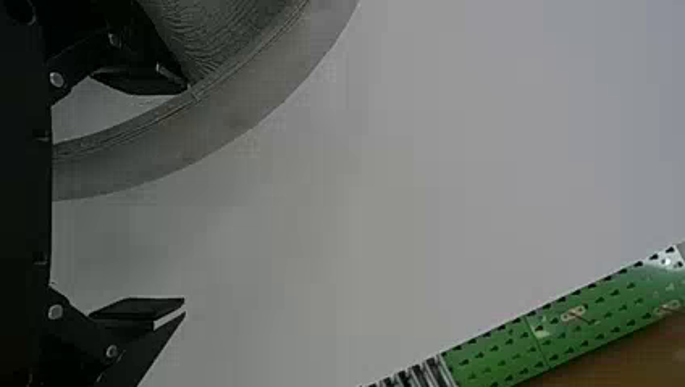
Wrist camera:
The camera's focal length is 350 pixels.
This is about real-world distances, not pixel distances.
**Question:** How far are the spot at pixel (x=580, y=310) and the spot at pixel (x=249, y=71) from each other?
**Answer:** 1270 mm

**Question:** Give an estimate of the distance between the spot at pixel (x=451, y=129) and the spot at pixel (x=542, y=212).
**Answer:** 72 mm

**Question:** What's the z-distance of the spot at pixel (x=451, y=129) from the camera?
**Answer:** 208 mm

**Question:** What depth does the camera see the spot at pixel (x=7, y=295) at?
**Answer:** 70 mm

